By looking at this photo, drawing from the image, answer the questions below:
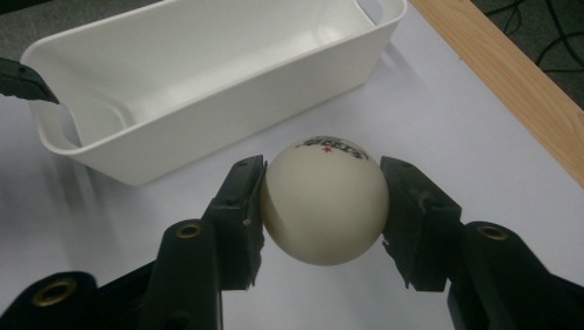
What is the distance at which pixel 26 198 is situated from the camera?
26.6 cm

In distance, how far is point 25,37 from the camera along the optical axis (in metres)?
1.140

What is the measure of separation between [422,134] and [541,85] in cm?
18.0

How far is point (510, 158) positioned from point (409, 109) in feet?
0.353

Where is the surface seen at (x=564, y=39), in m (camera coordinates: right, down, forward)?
(1.115, -0.517, 1.214)

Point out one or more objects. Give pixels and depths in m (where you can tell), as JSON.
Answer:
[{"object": "white bin", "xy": [207, 62], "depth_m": 0.299}, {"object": "white ball", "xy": [324, 202]}]

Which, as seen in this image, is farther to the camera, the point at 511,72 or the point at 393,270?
the point at 511,72

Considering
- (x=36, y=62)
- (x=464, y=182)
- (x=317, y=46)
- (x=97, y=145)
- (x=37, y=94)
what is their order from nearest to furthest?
(x=37, y=94) < (x=97, y=145) < (x=36, y=62) < (x=464, y=182) < (x=317, y=46)

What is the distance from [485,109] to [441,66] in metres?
0.065

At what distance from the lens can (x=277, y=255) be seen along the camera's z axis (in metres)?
0.253

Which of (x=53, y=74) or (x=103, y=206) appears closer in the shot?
(x=53, y=74)

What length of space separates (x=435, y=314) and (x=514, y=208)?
0.409 feet

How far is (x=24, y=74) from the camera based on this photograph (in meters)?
0.150

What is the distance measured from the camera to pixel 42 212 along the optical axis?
0.261 meters

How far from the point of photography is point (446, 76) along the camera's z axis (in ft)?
1.065

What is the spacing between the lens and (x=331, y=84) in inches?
10.75

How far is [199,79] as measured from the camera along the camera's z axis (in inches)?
12.15

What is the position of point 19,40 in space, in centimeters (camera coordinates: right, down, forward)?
(-103.2, -47.8, 113.4)
